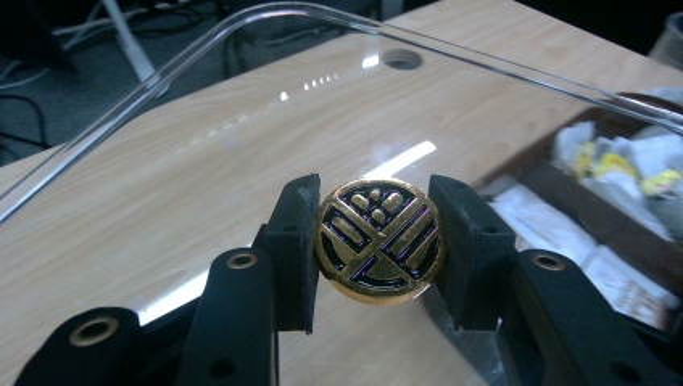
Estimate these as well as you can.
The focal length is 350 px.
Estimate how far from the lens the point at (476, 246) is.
Estimated at 76 millimetres.
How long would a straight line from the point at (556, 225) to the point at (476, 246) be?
Best guess: 204 millimetres.
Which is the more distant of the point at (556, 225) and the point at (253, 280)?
The point at (556, 225).
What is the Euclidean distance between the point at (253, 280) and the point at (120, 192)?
About 289 millimetres apart.
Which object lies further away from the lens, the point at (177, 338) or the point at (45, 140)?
The point at (45, 140) is further away.
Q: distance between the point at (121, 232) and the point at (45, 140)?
Somewhere around 1288 millimetres.
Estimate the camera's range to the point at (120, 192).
Maybe 297 millimetres.
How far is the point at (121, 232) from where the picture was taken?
It's roughly 271 millimetres from the lens.
